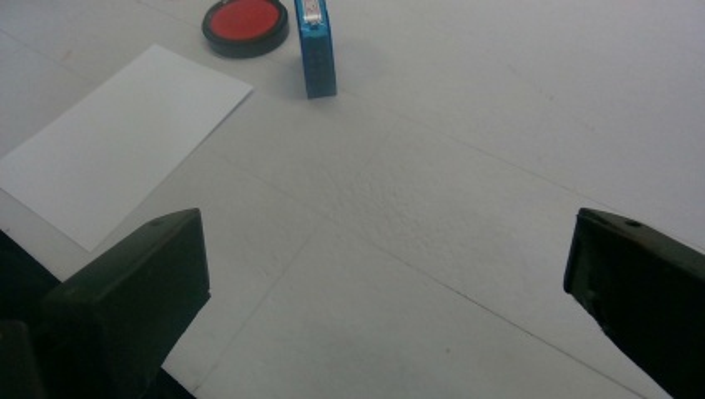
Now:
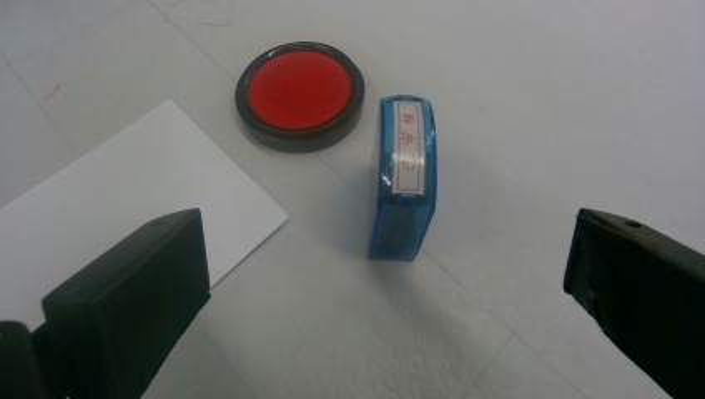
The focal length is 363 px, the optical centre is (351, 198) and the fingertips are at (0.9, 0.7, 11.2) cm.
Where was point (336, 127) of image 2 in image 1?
[273, 33]
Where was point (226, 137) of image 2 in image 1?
[200, 57]
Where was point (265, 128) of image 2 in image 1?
[225, 42]
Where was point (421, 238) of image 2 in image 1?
[333, 64]
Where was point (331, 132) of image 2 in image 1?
[271, 36]
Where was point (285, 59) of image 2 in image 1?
[232, 2]
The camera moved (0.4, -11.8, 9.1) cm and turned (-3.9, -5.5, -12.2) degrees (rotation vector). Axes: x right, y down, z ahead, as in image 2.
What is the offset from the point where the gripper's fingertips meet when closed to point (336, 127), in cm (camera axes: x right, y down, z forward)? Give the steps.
In image 1: (273, 33)
Lens distortion: small
With the camera's turn undone = (273, 33) rotated by (3.9, 5.5, 12.2) degrees = (346, -5)
Parallax in y = -5 − 127 = -132 px
Pixels from centre = -5 − 198 = -203 px
Depth = (focal length × move down − pixels from centre × move ahead) ÷ parallax = (363 × (-11.8) − (-203) × 9.1) ÷ (-132) = (-4283.4 − (-1847.3)) ÷ (-132) = -2436.1 ÷ (-132) = 18.5 cm
Right of the camera = (x − centre x) × depth ÷ focal length = (336 − 351) × 18.5 ÷ 363 = -0.8 cm
Down from the camera = (y − centre y) × depth ÷ focal length = (127 − 198) × 18.5 ÷ 363 = -3.6 cm
Offset = (right, down, depth) − fingertips = (-0.8, -3.6, 18.5) − (0.9, 0.7, 11.2) = (-1.7, -4.3, 7.3) cm
Between the fingers? no
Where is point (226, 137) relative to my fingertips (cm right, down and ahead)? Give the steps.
In image 1: (200, 57)
Lens distortion: small
With the camera's turn undone = (200, 57) rotated by (3.9, 5.5, 12.2) degrees = (270, 7)
Parallax in y = 7 − 137 = -130 px
Pixels from centre = 7 − 198 = -191 px
Depth = (focal length × move down − pixels from centre × move ahead) ÷ parallax = (363 × (-11.8) − (-191) × 9.1) ÷ (-130) = (-4283.4 − (-1738.1)) ÷ (-130) = -2545.3 ÷ (-130) = 19.6 cm
Right of the camera = (x − centre x) × depth ÷ focal length = (226 − 351) × 19.6 ÷ 363 = -6.7 cm
Down from the camera = (y − centre y) × depth ÷ focal length = (137 − 198) × 19.6 ÷ 363 = -3.3 cm
Offset = (right, down, depth) − fingertips = (-6.7, -3.3, 19.6) − (0.9, 0.7, 11.2) = (-7.6, -4.0, 8.4) cm
Between the fingers? no
